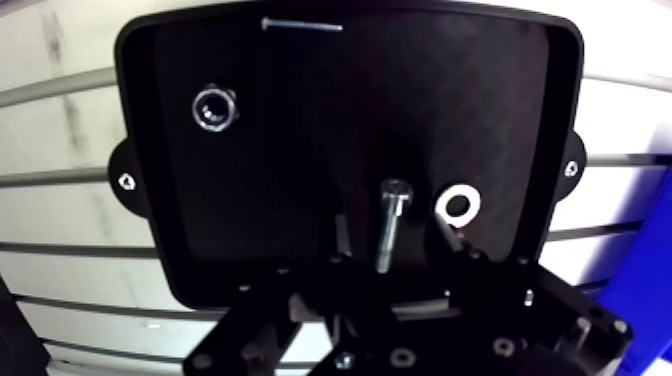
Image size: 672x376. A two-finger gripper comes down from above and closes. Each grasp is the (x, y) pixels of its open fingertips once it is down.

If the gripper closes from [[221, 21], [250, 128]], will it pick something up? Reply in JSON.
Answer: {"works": false, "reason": "slips"}

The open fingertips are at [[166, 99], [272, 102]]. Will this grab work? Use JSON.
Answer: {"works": true}

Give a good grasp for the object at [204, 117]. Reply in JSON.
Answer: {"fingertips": [[181, 75], [256, 134]]}

